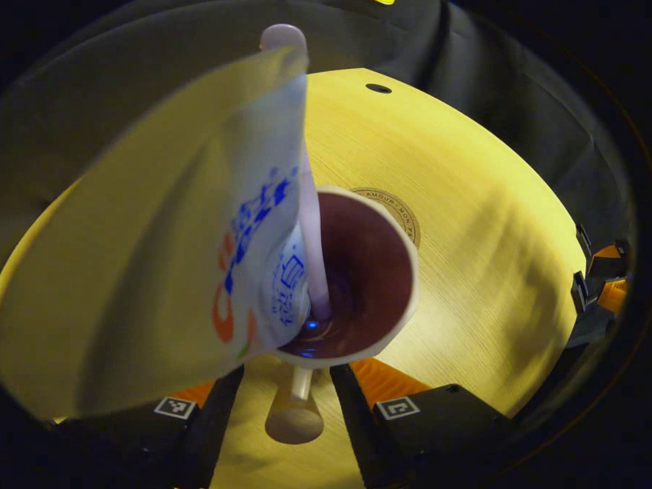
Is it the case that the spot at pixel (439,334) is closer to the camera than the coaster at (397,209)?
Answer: yes
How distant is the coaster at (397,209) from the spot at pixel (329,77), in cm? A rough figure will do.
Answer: It's about 36 cm.
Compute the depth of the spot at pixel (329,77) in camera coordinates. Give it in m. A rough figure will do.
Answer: 0.34 m or so.
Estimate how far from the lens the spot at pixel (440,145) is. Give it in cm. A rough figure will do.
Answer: About 28 cm from the camera.
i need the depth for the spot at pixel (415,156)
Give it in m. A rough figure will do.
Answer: It's about 0.26 m away.
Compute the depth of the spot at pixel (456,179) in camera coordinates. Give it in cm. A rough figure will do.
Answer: Estimated at 26 cm.
